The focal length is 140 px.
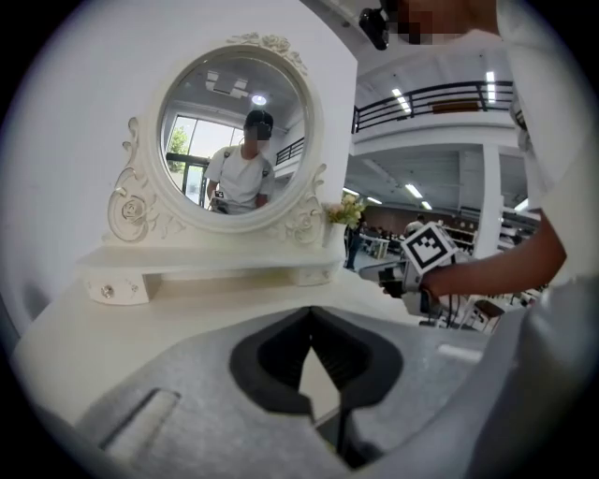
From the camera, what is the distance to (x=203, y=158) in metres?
0.306

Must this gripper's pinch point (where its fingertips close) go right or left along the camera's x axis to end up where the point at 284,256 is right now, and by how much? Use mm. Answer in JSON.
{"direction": "left", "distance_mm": 67}

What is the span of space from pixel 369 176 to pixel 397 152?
64.31 inches

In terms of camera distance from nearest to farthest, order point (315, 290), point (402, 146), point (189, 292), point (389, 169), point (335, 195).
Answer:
1. point (189, 292)
2. point (315, 290)
3. point (335, 195)
4. point (402, 146)
5. point (389, 169)

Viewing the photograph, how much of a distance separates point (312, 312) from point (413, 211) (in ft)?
18.623

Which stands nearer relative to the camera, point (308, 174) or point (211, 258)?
point (211, 258)

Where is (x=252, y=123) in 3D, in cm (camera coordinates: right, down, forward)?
(-16.0, -34.7, 34.8)

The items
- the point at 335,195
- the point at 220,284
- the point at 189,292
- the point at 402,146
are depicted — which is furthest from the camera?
the point at 402,146

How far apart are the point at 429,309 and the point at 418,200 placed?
5556mm

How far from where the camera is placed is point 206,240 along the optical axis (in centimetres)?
33.7

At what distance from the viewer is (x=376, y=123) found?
2163 mm

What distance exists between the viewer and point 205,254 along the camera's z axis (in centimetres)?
29.9

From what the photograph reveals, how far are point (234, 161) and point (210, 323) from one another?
0.412 m

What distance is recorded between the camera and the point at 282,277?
460 mm

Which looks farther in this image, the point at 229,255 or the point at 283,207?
the point at 283,207

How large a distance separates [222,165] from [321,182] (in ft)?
1.095

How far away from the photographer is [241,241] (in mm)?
393

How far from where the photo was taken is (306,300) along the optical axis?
34.6cm

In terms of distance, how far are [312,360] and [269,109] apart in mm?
647

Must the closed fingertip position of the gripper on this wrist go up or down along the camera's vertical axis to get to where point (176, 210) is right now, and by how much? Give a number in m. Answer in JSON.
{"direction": "up", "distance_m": 0.121}

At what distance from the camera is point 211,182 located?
0.334 metres

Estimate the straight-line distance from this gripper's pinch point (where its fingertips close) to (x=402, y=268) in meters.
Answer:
0.205

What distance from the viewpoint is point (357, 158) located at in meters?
2.576

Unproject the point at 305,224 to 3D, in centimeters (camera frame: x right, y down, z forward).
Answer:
(0.2, -4.8, 48.9)

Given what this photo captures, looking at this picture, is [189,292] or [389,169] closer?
[189,292]

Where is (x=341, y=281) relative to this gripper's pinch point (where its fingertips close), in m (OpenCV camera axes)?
(0.122, 0.103, 0.379)

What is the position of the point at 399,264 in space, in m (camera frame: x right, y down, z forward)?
(0.173, 0.049, 0.230)
